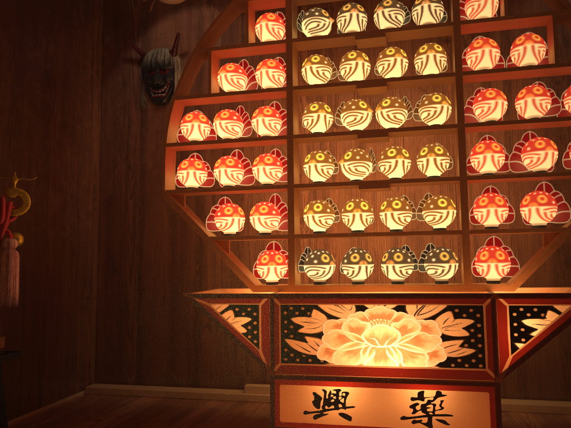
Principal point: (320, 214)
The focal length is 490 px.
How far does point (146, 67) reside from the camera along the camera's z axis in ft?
9.69

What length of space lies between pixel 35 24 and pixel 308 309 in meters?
2.08

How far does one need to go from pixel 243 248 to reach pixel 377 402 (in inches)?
50.0

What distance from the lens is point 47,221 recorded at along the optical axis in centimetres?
262

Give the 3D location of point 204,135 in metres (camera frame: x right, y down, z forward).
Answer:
(-0.54, -0.37, 2.31)

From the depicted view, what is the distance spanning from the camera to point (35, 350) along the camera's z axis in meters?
2.51

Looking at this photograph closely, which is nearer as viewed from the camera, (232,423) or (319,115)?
(319,115)

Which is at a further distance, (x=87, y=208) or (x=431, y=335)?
(x=87, y=208)

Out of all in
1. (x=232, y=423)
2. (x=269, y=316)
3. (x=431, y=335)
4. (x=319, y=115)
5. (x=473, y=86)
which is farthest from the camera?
(x=473, y=86)

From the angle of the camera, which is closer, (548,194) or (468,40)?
(548,194)

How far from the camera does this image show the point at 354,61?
84.1 inches

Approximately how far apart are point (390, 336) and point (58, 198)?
77.5 inches

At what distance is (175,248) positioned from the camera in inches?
115

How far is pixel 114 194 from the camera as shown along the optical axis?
9.96 ft

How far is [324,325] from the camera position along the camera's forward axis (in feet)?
6.41

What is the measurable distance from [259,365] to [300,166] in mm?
1144

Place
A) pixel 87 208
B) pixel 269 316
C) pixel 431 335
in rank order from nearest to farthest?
pixel 431 335, pixel 269 316, pixel 87 208

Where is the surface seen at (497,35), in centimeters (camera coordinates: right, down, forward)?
(95, -96, 265)

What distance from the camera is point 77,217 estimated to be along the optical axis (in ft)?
9.36

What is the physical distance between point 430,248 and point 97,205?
206 centimetres

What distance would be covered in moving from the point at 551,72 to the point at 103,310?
8.93 ft

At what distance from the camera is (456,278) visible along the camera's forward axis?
2590mm

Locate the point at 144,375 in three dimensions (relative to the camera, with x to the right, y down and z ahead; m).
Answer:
(-1.03, 0.95, 2.89)
